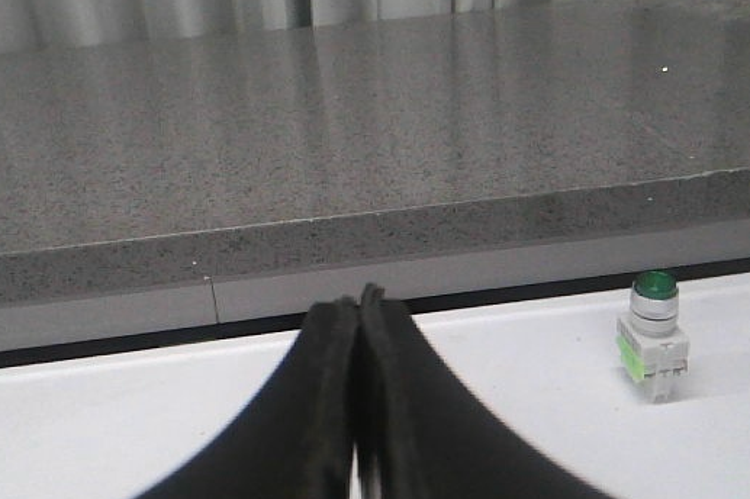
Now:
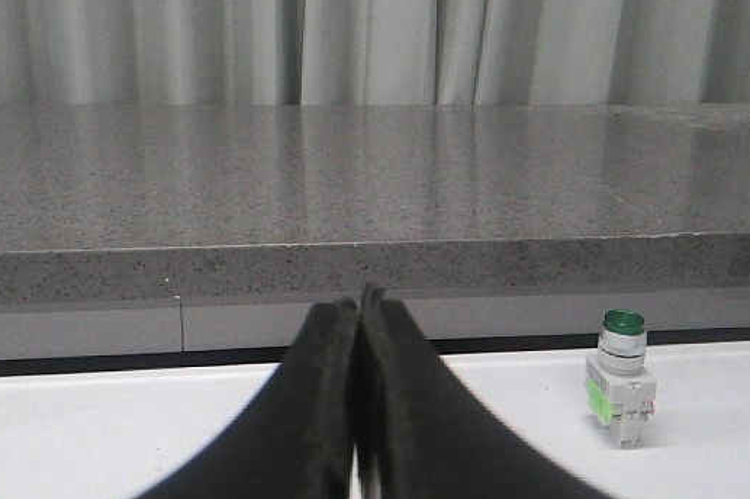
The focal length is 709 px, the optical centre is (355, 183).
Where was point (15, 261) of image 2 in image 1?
[43, 258]
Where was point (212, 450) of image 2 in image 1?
on the gripper
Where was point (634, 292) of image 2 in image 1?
[666, 232]
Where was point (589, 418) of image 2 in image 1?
[622, 371]
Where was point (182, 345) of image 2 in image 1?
[217, 318]
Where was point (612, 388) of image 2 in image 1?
[644, 349]
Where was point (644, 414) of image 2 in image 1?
[677, 370]
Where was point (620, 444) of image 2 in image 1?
[653, 399]
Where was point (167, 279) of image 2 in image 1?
[194, 262]
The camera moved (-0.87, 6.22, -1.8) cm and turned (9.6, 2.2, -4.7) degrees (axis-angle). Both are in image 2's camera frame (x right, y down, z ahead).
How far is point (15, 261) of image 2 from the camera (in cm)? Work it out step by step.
In image 1: (43, 258)
Lens distortion: small
Without the rotation = (43, 258) rotated by (-9.6, -2.2, 4.7) degrees = (-10, 355)
Parallax in y = 355 - 261 = 94 px
Pixels from centre = 355 - 183 = 172 px
Depth = (focal length * move down - pixels from centre * move ahead) / parallax = (709 * 6.22 - 172 * (-1.8)) / 94 = (4409.98 - (-309.6)) / 94 = 4719.58 / 94 = 50.2 cm
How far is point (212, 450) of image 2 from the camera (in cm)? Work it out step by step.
In image 1: it moves with the camera, so can't triangulate
Estimated depth ~ 7.5 cm
